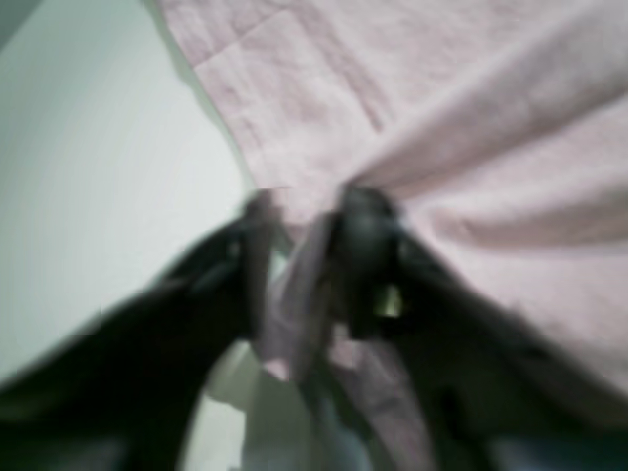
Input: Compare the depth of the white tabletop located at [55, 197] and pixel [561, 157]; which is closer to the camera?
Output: pixel [561, 157]
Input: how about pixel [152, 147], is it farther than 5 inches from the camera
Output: yes
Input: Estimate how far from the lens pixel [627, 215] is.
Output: 4.3 inches
